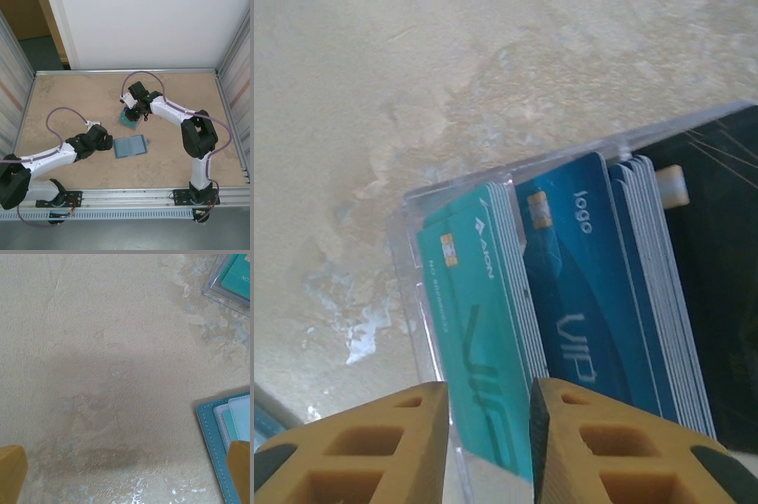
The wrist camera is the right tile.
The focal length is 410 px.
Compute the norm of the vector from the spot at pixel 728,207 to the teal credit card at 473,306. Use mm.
80 millimeters.
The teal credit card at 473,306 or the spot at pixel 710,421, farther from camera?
The teal credit card at 473,306.
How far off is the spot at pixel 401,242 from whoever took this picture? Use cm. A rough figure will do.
17 centimeters.
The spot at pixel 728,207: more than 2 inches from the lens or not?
Yes.
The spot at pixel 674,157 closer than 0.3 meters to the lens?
Yes.
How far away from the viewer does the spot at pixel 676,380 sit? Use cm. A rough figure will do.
10 centimeters.
